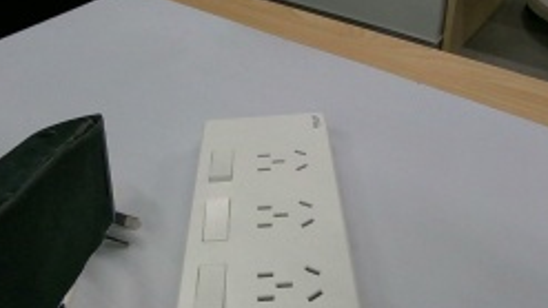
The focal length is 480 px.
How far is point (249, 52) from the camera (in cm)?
46.7
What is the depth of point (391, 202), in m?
0.30
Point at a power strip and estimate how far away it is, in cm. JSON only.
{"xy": [267, 295], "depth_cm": 22.7}
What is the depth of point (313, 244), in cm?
24.9
